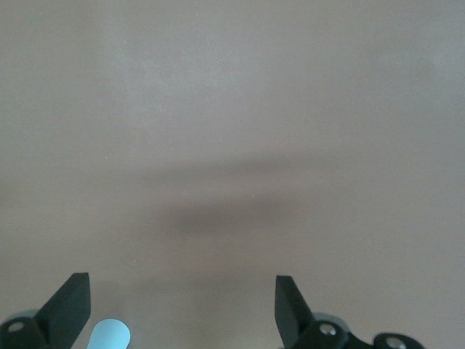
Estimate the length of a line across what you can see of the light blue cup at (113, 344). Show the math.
True size ≈ 6.9 cm
Opposite edges: (91, 337), (126, 348)
Size in the image = √((126 - 91)² + (348 - 337)²) = 37 px
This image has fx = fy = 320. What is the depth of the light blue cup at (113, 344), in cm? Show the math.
Distance = focal length · true size / size in the image = 320 · 6.9 / 37 = 59.7 cm
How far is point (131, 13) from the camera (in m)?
0.528
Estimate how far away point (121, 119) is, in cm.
55.8
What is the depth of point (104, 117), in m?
0.557
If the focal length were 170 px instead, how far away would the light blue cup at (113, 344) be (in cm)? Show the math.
Distance = focal length · true size / size in the image = 170 · 6.9 / 37 = 31.7 cm
